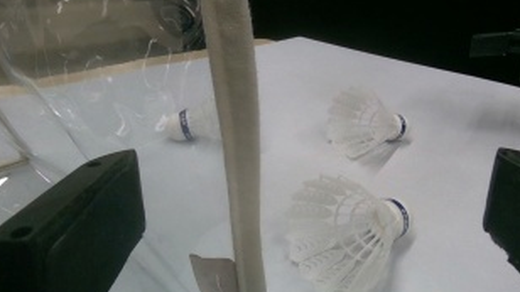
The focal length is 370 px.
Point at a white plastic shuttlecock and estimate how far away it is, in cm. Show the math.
Position in the image: (346, 223)
Endpoints: (291, 210), (387, 262)
Span in the image = sqrt((387 - 291)**2 + (262 - 210)**2) = 109 px
Real span ~ 6.9 cm
Depth = focal length * real span / span in the image = 370 * 6.9 / 109 = 23.4 cm
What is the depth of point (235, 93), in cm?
9.6
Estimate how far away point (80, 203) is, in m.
0.066
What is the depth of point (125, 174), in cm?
8.1
